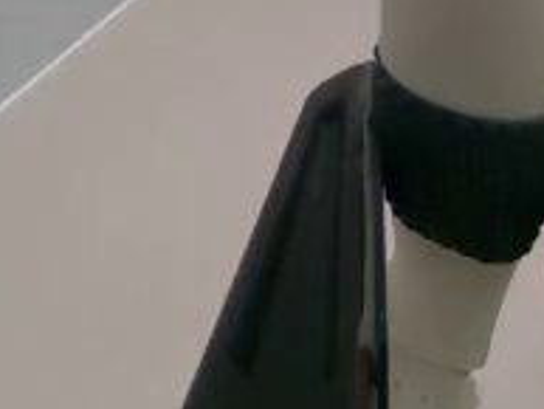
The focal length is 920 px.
what is distance of point column 418, row 272 to the camera
[inches] 4.6
What distance separates point column 23, row 29 from the camera (inches)? 27.3
Please tell me whether point column 410, row 328 or point column 173, row 162 is farther from the camera. point column 173, row 162
Tell me how far into the scene point column 128, row 196 sits, measured from the camera. [inches] 23.0
please estimate depth for point column 167, row 181
[inches] 23.2
Point column 9, row 215 — depth (inches)? 22.9
Checking: how far is point column 410, row 328 from point column 23, row 29 (inches)? 24.2
